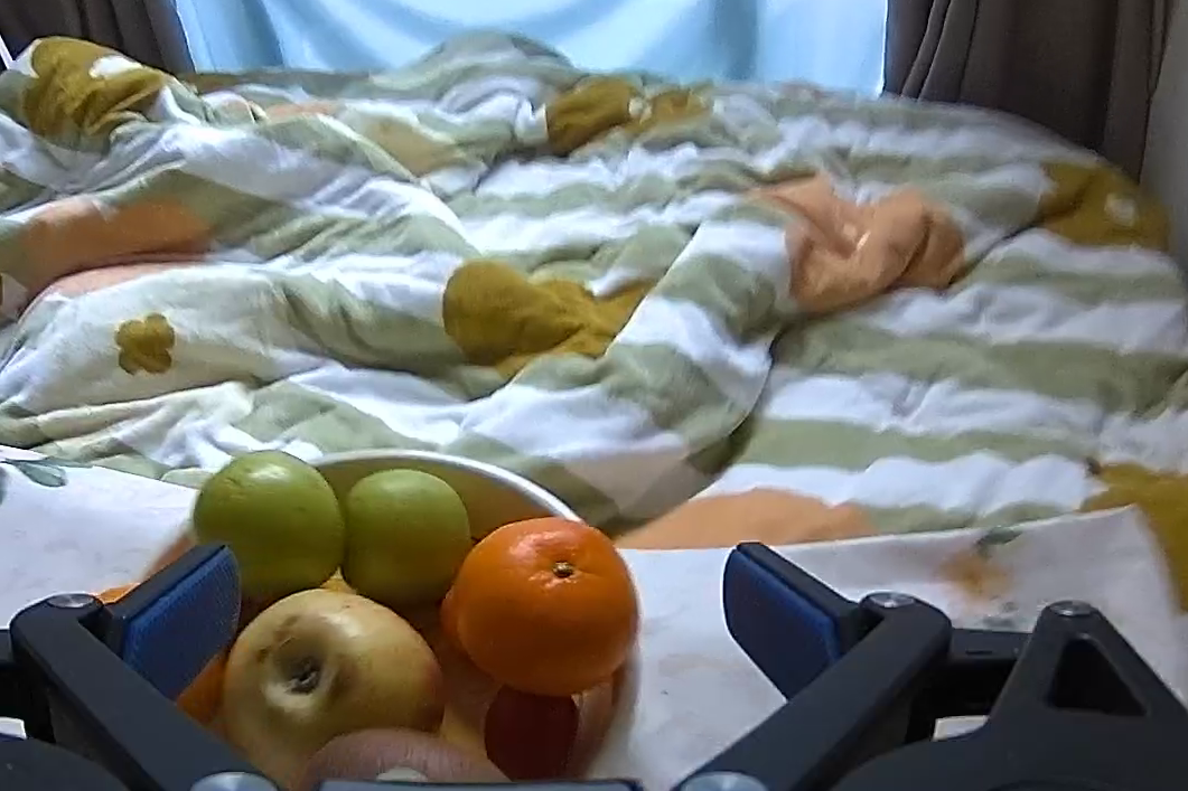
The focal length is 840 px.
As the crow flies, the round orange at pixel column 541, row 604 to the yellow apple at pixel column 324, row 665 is 6.6 centimetres.
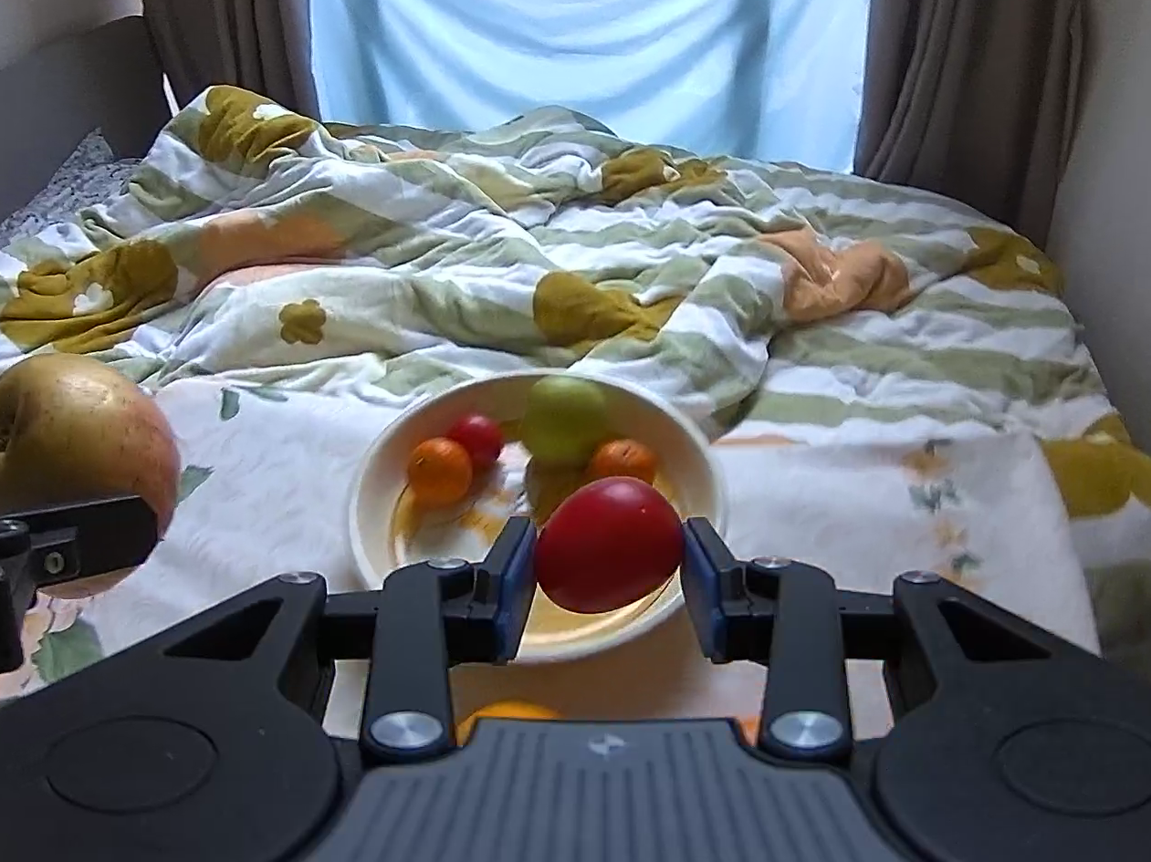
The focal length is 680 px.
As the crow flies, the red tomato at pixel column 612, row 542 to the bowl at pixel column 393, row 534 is 24.8 centimetres.
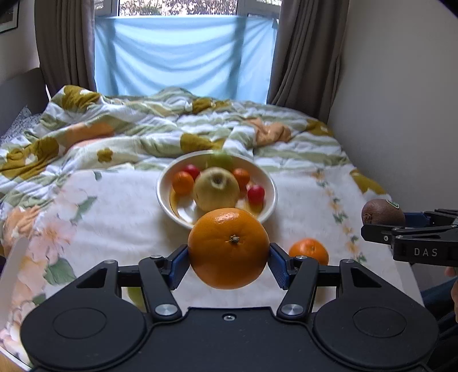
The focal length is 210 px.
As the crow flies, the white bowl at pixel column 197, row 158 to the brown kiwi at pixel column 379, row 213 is 32.2 centimetres.
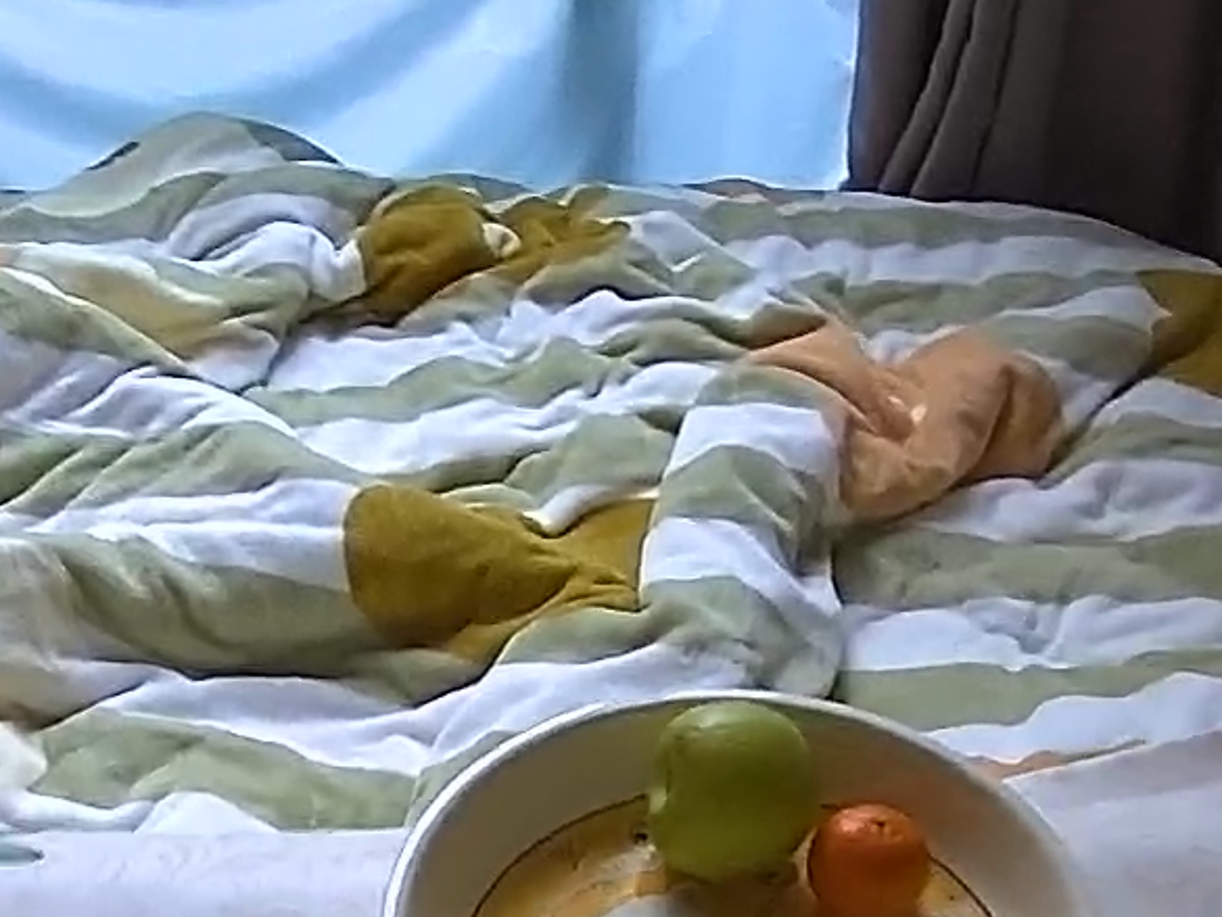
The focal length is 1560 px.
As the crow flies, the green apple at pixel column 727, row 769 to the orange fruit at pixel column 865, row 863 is 4.7 centimetres.
